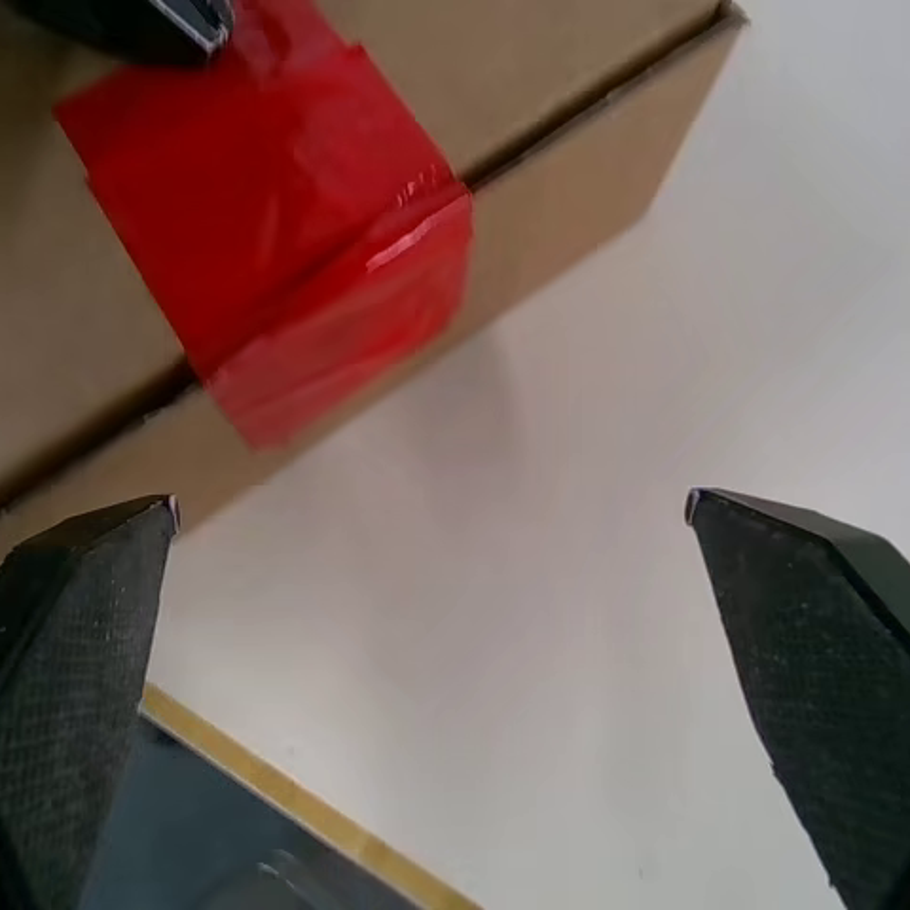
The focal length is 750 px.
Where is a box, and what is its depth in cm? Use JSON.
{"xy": [18, 389], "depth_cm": 10.7}
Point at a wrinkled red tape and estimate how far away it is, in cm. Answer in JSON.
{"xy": [287, 213], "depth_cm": 10.7}
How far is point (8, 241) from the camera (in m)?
0.110
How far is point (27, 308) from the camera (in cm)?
10.9
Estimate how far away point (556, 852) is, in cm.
13.6
